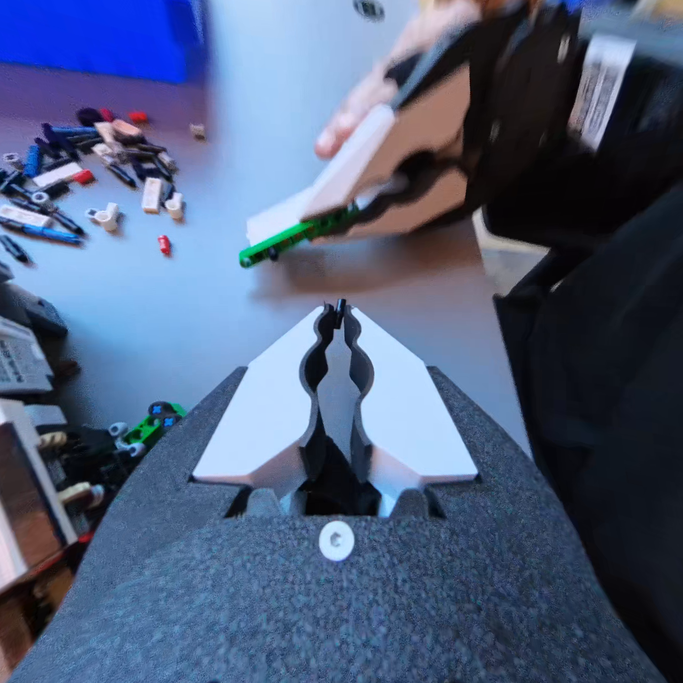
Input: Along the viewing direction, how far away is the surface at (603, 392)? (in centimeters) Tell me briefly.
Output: The distance between the lens and the surface at (603, 392) is 23.8 centimeters.
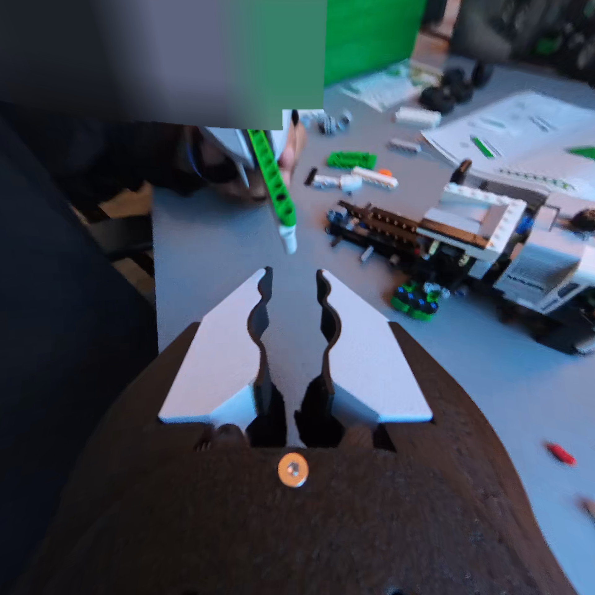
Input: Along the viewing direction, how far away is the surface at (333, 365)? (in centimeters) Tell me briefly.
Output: The distance between the lens and the surface at (333, 365) is 7.7 centimeters.
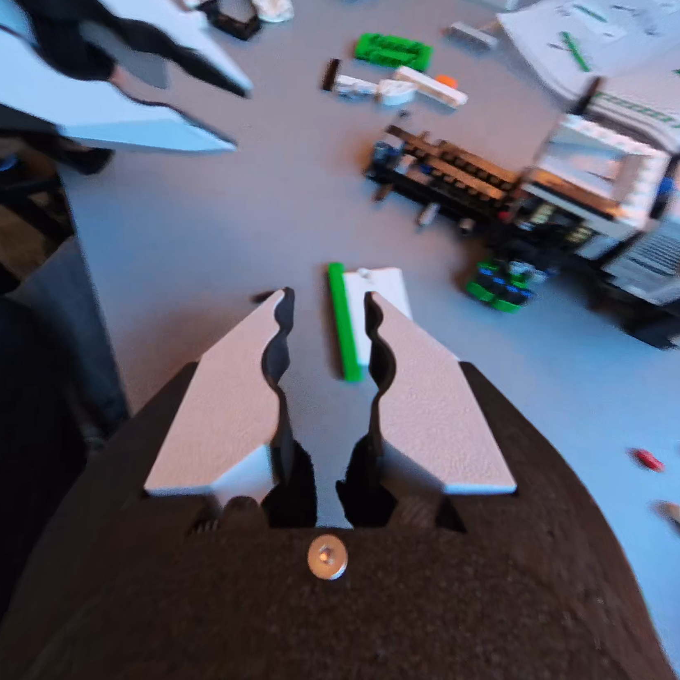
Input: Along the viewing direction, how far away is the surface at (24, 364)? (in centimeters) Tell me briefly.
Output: The distance between the lens and the surface at (24, 364) is 23.3 centimeters.
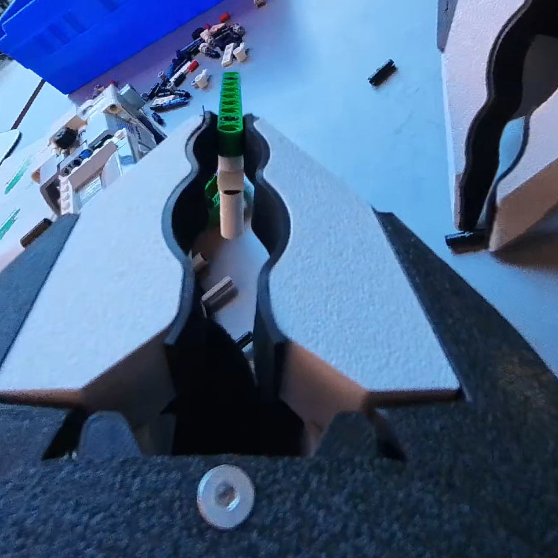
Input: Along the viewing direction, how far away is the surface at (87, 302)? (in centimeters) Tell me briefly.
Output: The distance between the lens and the surface at (87, 302) is 7.7 centimeters.
